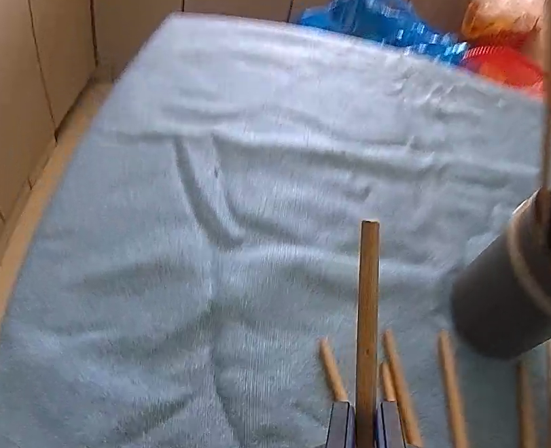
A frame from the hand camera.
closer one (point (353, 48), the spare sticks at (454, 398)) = spare sticks at (454, 398)
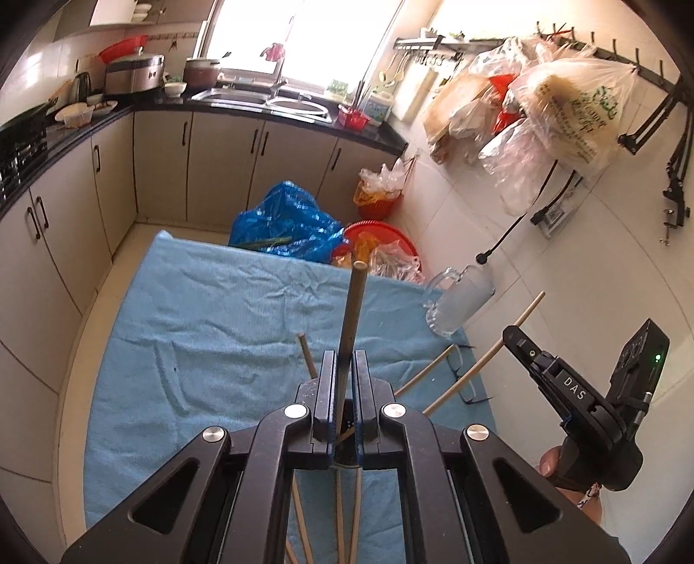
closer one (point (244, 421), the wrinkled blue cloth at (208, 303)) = point (244, 421)
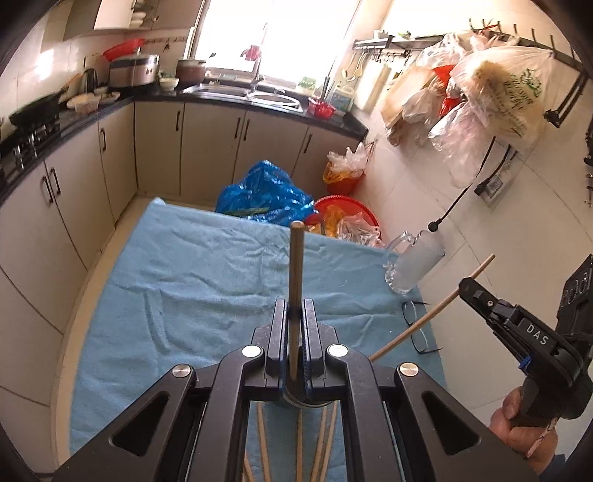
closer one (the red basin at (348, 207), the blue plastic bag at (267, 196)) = blue plastic bag
